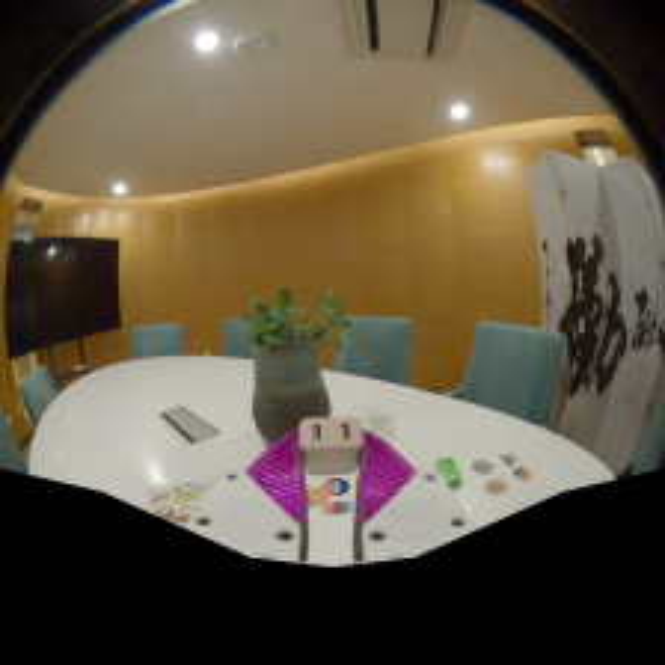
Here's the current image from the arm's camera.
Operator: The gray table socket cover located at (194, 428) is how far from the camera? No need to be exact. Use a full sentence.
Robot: The scene depth at the gray table socket cover located at (194, 428) is 68 cm.
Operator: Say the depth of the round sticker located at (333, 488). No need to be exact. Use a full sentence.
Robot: As far as I can tell, the round sticker located at (333, 488) is 47 cm from the camera.
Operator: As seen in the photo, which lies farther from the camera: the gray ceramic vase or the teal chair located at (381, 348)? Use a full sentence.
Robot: When the gray ceramic vase and the teal chair located at (381, 348) are compared by camera distance, the farther is the teal chair.
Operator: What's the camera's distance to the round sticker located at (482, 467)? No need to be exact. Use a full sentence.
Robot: The scene depth at the round sticker located at (482, 467) is 45 cm.
